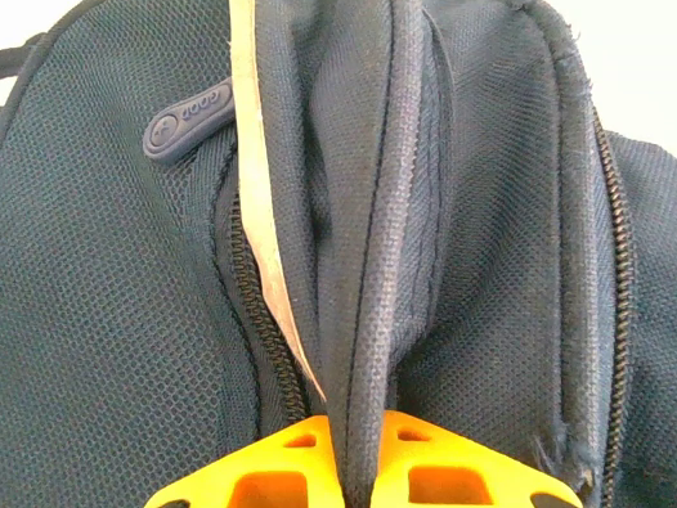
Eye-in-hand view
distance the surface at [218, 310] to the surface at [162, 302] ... 0.015 meters
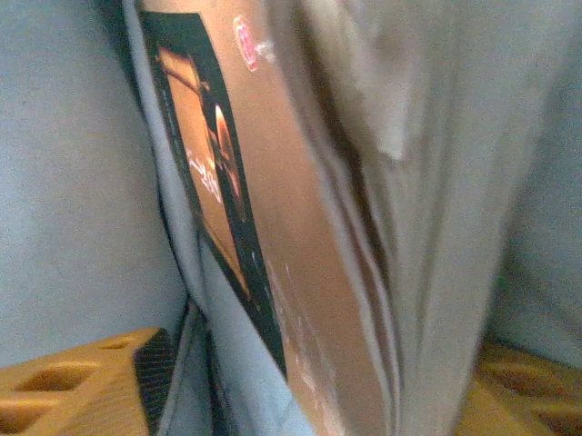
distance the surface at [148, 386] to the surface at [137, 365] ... 0.009 meters
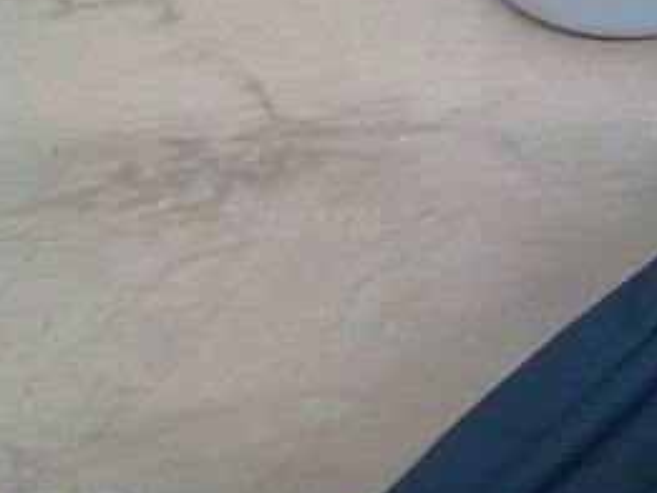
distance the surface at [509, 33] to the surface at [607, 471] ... 0.151 meters
